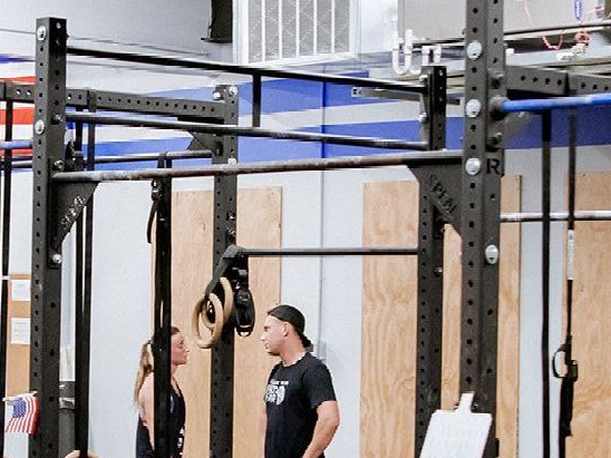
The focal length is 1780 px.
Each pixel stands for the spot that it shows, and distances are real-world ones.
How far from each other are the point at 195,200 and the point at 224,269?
4621 millimetres

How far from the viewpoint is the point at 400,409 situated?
9646mm

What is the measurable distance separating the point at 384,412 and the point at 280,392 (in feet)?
5.86

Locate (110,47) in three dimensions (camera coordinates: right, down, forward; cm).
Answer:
(-125, -116, 1140)

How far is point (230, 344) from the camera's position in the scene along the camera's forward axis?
6550 millimetres

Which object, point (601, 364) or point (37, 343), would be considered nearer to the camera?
point (37, 343)

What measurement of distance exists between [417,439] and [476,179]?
1668 millimetres

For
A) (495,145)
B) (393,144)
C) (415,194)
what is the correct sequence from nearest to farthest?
(495,145), (393,144), (415,194)

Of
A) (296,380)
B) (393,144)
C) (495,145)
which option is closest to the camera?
(495,145)

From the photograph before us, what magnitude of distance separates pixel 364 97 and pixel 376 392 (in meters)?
1.65

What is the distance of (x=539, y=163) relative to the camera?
9.37m

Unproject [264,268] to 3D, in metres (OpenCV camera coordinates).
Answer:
(-0.24, 0.23, 10.30)

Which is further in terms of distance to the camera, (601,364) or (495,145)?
(601,364)

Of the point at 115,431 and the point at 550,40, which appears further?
the point at 115,431

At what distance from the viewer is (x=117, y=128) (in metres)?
11.1

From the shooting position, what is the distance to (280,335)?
8062 mm

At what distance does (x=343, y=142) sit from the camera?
540 centimetres

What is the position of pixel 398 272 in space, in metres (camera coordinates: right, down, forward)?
(0.50, 0.24, 9.71)

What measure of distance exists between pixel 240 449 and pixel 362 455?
87cm

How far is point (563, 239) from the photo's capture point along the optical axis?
924 cm

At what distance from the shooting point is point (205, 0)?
1229 centimetres

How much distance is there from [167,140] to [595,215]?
439 cm

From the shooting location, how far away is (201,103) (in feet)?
22.3
